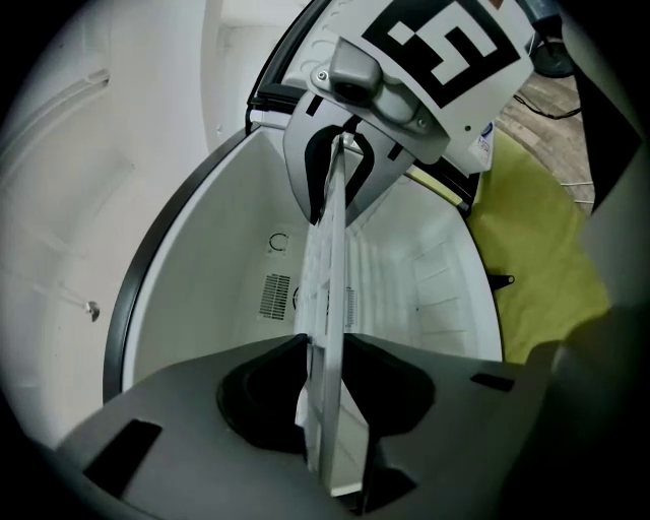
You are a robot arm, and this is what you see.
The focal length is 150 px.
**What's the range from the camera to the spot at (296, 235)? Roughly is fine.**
From the look of it, the spot at (296, 235) is 355 millimetres from the camera.

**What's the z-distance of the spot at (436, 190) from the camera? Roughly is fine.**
The spot at (436, 190) is at a depth of 260 millimetres.

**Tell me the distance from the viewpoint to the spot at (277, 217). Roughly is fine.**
The camera is separated from the spot at (277, 217) by 334 millimetres.

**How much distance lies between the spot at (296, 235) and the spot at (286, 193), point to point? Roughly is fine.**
Measured point to point, the spot at (296, 235) and the spot at (286, 193) are 104 millimetres apart.

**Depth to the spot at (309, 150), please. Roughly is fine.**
The depth of the spot at (309, 150) is 104 millimetres.

